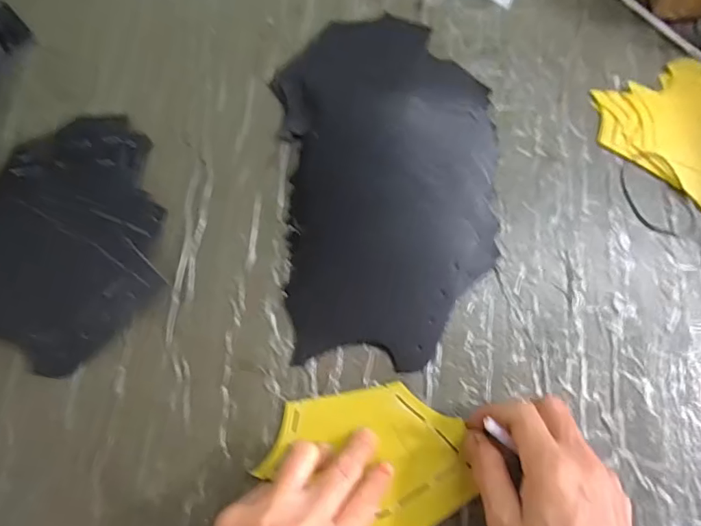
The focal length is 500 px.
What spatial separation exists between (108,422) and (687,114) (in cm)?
48.5

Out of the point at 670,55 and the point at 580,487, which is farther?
the point at 670,55

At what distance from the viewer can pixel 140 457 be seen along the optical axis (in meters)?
0.324

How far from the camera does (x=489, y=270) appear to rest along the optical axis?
367 millimetres

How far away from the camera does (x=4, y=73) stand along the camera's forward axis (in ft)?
1.319

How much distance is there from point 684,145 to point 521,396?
231 mm

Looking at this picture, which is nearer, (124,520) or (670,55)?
(124,520)

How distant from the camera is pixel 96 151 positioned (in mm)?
382

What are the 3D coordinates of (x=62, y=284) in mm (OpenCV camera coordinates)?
(-198, 15, 338)

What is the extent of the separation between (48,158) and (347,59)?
0.243 metres

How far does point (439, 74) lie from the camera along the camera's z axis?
40.6 cm

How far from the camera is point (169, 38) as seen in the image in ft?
1.408

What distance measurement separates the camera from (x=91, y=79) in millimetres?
412

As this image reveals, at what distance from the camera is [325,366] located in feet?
1.135

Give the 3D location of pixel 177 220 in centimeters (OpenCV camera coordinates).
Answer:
(-13.1, -3.1, 37.6)

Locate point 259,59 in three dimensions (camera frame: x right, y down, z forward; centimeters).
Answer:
(-7.7, -17.0, 42.2)

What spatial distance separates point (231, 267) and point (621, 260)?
0.289 meters

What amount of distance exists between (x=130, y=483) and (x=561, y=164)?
388 millimetres

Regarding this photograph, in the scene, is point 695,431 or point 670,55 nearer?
point 695,431

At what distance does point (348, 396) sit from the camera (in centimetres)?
34.0

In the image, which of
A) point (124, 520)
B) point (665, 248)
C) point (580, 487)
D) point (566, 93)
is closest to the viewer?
point (580, 487)

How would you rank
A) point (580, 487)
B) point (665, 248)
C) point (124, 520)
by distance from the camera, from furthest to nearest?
point (665, 248)
point (124, 520)
point (580, 487)

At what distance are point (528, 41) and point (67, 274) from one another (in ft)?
1.321
